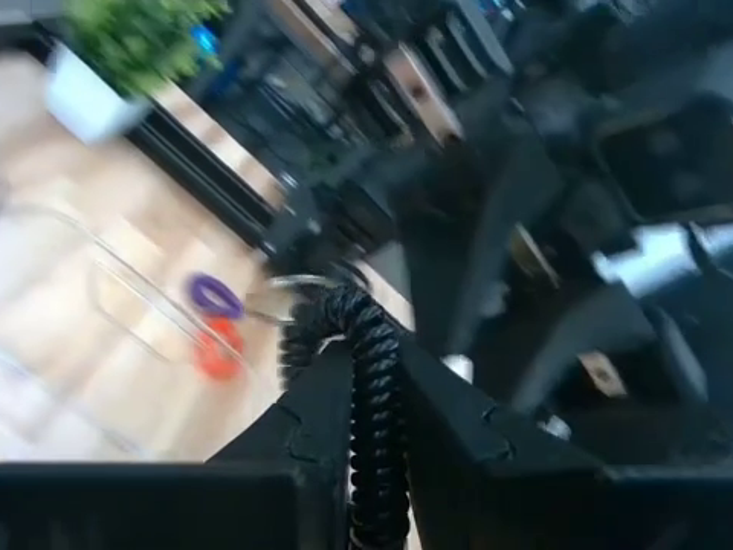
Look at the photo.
<question>Tell me which of the black spring keychain at (362, 381) and point (83, 35) is more distant from the lens. Format: JSON</question>
<answer>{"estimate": "point (83, 35)"}</answer>
<question>Work out how far the black spring keychain at (362, 381) is from point (425, 454). In cm, please. Format: JSON</question>
<answer>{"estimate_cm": 1.9}</answer>
<question>How far does the camera sit from point (613, 483) in cm? Format: JSON</question>
<answer>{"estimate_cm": 3.8}</answer>
<question>closest to cam between point (110, 90) and point (425, 454)? Format: JSON</question>
<answer>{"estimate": "point (425, 454)"}</answer>
<question>am i right that point (67, 307) is further from camera than point (179, 28)
Format: JSON</question>
<answer>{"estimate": false}</answer>
<question>Work out how far point (613, 483) is from point (67, 307). In cm, please. Format: JSON</question>
<answer>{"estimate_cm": 37.3}</answer>
<question>What's the distance to point (281, 217) from the camera position in cm? Format: JSON</question>
<answer>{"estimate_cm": 59.2}</answer>
<question>Point (281, 217) and point (83, 35): distance in cm? Format: JSON</question>
<answer>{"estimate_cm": 27.3}</answer>
